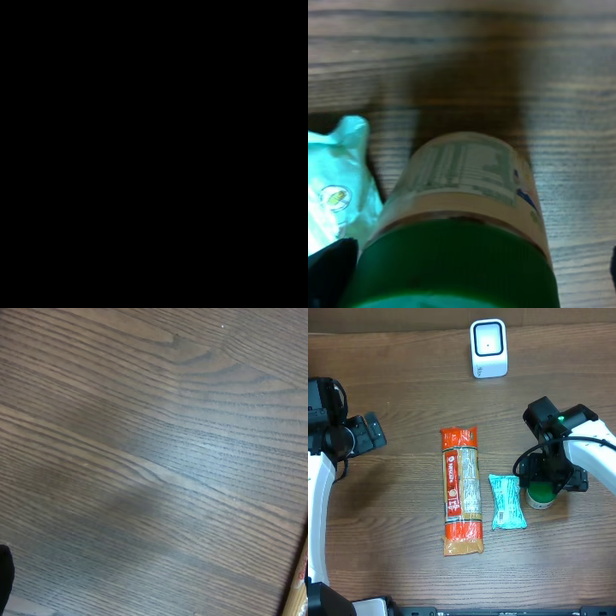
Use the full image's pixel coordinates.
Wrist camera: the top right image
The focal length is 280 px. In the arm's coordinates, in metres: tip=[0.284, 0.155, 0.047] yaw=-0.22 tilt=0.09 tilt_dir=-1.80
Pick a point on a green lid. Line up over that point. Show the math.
Green lid: pixel (458, 260)
Spot straight below the gripper: (486, 168)
Offset right in the image ≈ -0.005 m
Offset up in the image ≈ 0.024 m (as if seen from straight overhead; perspective puts the point's pixel below the landing spot)
Image right, in the arm's axes = (cos(yaw), sin(yaw)) = (cos(-0.22), sin(-0.22)) = (0.976, -0.218)
Image up, in the arm's axes = (-sin(yaw), cos(yaw)) = (0.218, 0.976)
Move = offset right × image right + offset up × image up = -0.005 × (0.976, -0.218) + 0.024 × (0.218, 0.976) = (0.000, 0.025) m
Goal = tip + move = (0.284, 0.155) + (0.000, 0.025) = (0.284, 0.180) m
Distance to move = √(0.000² + 0.025²) = 0.025 m
Already lined up (within 0.02 m)? 0.025 ≥ 0.02, so no
